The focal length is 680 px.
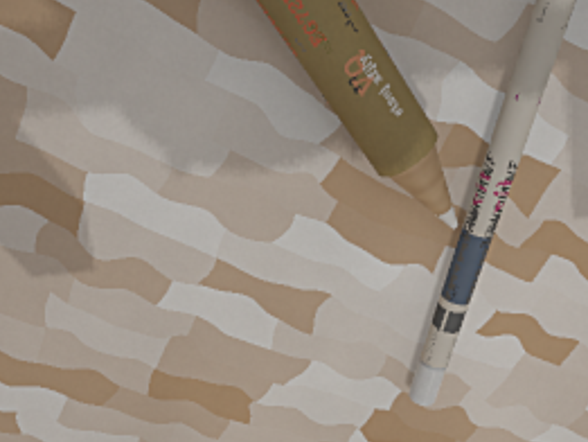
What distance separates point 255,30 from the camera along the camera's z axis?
14.7 cm

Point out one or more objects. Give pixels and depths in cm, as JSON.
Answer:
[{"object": "pen", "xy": [523, 98], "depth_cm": 14.7}]

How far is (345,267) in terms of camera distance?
169mm

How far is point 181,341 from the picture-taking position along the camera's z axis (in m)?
0.176

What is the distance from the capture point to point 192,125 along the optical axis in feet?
0.506

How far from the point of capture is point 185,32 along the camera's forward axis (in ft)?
0.482
